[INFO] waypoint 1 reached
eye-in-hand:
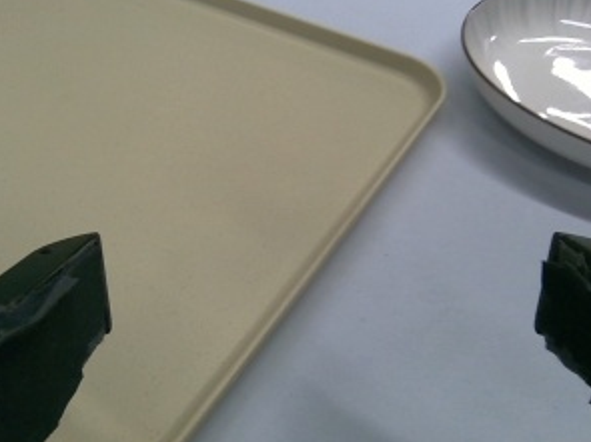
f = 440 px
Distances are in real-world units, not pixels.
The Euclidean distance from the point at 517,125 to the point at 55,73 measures twenty-seven centimetres.
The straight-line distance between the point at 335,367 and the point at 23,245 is fourteen centimetres.
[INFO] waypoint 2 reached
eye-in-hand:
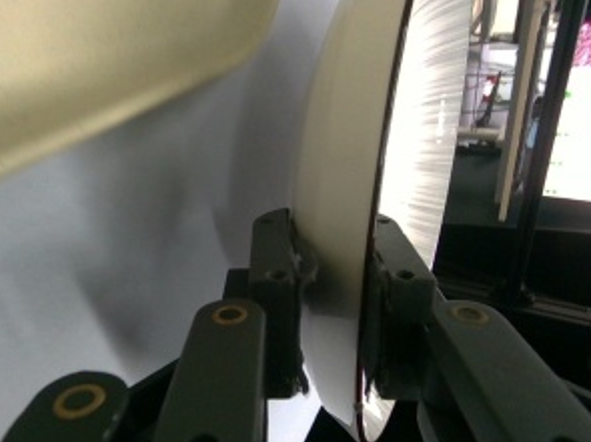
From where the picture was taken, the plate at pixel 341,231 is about nine centimetres away.
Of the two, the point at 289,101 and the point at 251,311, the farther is the point at 289,101.
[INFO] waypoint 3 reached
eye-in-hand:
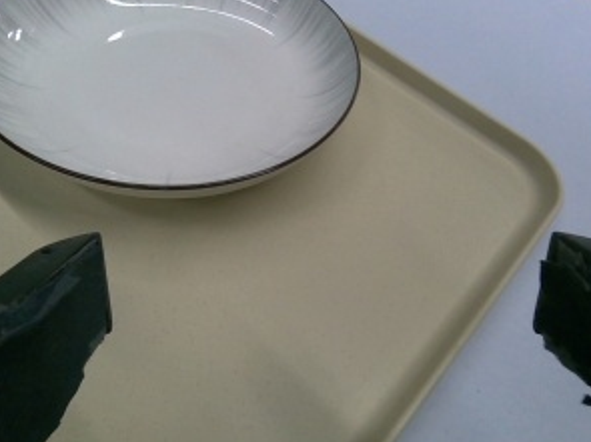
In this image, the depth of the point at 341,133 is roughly twenty-four centimetres.
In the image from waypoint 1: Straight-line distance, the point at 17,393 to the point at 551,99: twenty-nine centimetres.
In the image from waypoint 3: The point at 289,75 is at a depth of twenty-five centimetres.
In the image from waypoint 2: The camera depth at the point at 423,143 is twenty-six centimetres.
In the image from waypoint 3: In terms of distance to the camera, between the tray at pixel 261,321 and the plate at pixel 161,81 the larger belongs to the plate.
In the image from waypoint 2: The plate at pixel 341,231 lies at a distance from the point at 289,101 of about nine centimetres.
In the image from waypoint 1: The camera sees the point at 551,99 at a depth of twenty-six centimetres.
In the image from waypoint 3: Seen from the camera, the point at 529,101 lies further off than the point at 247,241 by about nine centimetres.
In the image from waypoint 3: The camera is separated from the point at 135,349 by sixteen centimetres.
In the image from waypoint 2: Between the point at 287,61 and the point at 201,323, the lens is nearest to the point at 201,323.
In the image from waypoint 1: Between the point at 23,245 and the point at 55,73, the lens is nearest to the point at 23,245.
